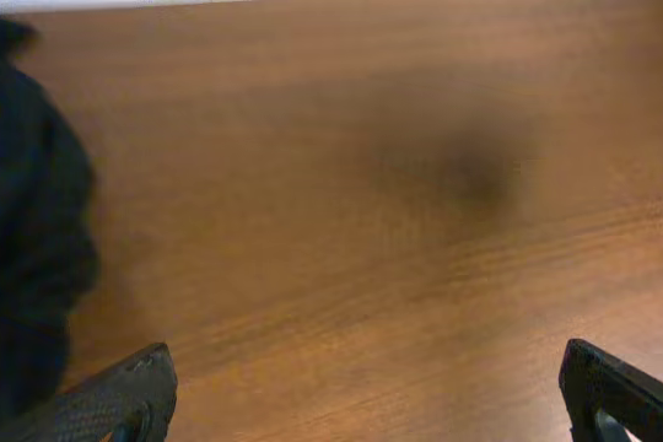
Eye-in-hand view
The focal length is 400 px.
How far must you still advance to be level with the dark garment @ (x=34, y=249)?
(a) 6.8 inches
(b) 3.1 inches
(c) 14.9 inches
a
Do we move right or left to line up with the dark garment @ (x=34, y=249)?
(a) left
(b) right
a
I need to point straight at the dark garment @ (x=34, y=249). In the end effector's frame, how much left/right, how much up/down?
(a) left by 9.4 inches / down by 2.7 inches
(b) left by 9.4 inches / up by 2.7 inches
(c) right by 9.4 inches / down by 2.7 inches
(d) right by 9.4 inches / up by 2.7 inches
a
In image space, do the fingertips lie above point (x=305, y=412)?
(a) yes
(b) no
a
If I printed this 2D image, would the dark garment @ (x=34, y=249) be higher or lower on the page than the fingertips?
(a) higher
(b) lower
a
